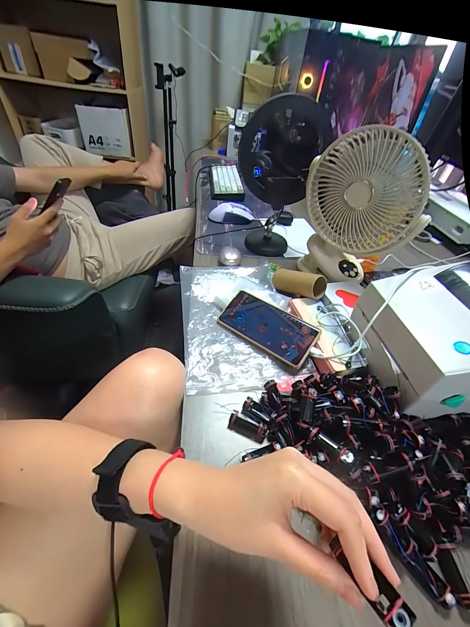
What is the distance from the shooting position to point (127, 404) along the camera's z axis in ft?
1.04

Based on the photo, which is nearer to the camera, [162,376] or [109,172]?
[162,376]

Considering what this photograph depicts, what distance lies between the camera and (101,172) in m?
1.25

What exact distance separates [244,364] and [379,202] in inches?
14.14

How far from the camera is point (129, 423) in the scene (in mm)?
313

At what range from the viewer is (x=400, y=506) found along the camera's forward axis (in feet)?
0.89

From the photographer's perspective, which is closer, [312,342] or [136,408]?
[136,408]

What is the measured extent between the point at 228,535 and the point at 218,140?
1.55 meters

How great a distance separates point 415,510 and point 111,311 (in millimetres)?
948

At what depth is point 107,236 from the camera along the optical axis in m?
1.03

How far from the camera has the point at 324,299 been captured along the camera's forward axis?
0.49 metres

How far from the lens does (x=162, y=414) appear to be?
0.33 meters

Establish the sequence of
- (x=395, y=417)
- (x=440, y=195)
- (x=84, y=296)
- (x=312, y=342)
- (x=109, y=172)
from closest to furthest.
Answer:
(x=395, y=417), (x=312, y=342), (x=84, y=296), (x=440, y=195), (x=109, y=172)

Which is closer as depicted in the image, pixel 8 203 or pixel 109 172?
pixel 8 203

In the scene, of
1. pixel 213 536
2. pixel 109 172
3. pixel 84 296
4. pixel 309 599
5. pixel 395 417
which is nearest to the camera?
pixel 213 536

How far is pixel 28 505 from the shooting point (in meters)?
0.26

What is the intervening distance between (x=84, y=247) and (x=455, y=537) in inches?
46.96

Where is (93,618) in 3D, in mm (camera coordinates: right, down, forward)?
(-167, 360, 320)

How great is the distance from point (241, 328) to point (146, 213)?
1.08 metres

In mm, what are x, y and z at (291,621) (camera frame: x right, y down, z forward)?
(48, 262, 231)

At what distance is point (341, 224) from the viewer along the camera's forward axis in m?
0.52

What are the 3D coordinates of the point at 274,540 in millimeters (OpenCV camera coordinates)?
(26, 148, 178)

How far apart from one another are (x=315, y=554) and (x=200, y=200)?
85.8cm
